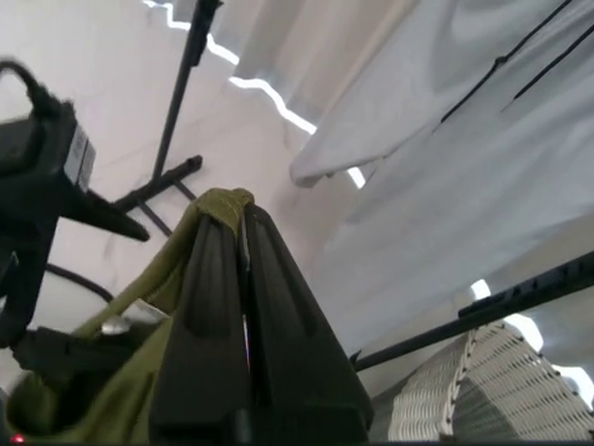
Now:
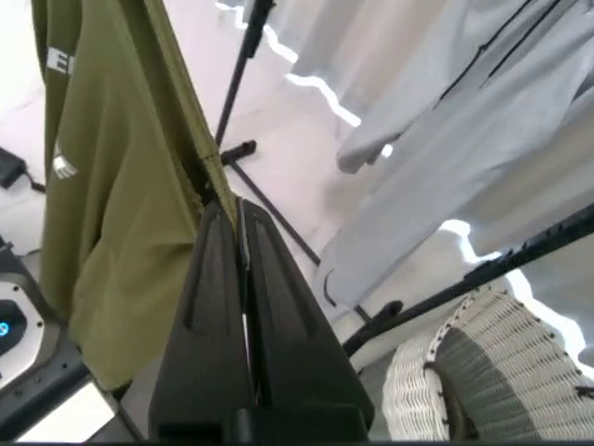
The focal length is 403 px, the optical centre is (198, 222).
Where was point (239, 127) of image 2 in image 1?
[183, 142]
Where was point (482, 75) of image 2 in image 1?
[503, 96]
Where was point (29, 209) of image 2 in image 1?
out of view
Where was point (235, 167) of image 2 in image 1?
[181, 187]
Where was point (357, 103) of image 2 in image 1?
[306, 106]
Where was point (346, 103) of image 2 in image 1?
[293, 106]
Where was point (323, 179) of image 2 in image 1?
[274, 194]
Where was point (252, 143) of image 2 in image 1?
[198, 158]
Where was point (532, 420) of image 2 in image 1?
out of view
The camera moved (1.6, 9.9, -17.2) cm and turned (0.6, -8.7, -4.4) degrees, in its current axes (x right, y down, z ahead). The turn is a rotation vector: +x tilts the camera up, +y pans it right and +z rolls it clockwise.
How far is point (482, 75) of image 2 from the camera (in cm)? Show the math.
In image 1: (503, 96)
Lens distortion: small
Corrected for the turn = (503, 96) rotated by (-0.6, 8.7, 4.4) degrees = (622, 112)
Shift in x = 622 − 482 = 140 px
Pixels from centre = 622 − 198 = 424 px
Depth = (focal length × move right − pixels from centre × move ahead) / shift = (403 × 1.6 − 424 × (-17.2)) / 140 = (644.8 − (-7292.8)) / 140 = 7937.6 / 140 = 56.7 cm
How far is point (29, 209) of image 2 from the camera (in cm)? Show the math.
In image 1: out of view, so can't triangulate
Depth by eye ≈ 115.8 cm
